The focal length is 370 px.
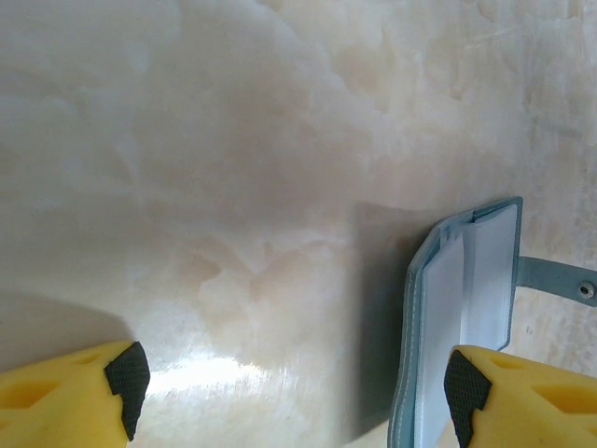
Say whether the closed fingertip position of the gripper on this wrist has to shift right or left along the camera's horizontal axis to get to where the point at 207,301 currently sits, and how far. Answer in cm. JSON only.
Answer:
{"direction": "left", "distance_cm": 2.6}

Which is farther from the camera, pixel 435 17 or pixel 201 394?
pixel 435 17

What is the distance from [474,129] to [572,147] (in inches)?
6.53

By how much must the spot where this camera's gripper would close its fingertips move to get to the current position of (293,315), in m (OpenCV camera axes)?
(0.000, -0.003, 0.036)

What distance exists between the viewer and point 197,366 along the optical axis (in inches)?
4.29

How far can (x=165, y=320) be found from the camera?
10.0 centimetres

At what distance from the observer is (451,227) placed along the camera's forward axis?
17.4 centimetres

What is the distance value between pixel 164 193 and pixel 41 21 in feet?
0.14

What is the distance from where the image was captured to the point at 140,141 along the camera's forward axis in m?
0.09

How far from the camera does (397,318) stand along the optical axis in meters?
0.17

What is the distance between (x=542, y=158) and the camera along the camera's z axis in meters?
0.25

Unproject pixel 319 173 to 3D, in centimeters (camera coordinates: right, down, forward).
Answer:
(0.9, -1.9, 12.7)

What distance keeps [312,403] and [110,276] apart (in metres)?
0.09

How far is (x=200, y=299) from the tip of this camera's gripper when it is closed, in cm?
3.3

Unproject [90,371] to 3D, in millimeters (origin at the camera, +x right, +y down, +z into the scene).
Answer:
(-40, 29, 73)

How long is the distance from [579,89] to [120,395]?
0.36m

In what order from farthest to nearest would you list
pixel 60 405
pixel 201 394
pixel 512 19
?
pixel 512 19, pixel 201 394, pixel 60 405

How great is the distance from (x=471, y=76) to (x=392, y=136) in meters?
0.07

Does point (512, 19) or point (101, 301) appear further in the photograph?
point (512, 19)

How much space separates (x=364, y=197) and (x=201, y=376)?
0.09 m

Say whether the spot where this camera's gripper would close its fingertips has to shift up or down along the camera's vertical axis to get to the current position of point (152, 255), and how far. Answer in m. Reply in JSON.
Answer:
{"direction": "up", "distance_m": 0.027}

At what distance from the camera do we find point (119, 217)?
3.50 inches

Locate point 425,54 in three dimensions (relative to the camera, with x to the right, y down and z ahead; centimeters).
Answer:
(5.6, -7.3, 15.4)

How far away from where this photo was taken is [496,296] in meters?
0.22

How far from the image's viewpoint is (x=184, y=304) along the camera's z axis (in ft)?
0.34

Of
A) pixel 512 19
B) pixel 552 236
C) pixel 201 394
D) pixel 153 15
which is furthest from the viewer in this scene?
pixel 552 236
